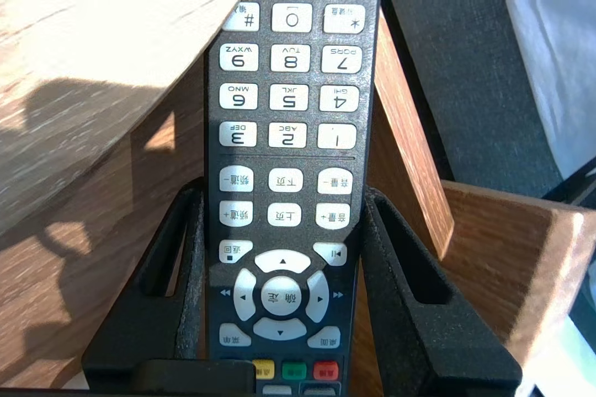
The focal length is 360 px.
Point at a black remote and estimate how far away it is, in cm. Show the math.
Position in the image: (286, 110)
Edge pixels: (207, 189), (362, 200)
Apparent span = sqrt((362 - 207)**2 + (200 - 189)**2) = 155 px
Actual span ~ 4.0 cm
Distance = focal length * actual span / apparent span = 360 * 4.0 / 155 = 9.3 cm
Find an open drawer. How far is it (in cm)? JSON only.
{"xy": [506, 247], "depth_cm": 13.5}
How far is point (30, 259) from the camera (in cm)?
16.7
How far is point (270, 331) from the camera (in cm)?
9.9
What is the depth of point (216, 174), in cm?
9.4
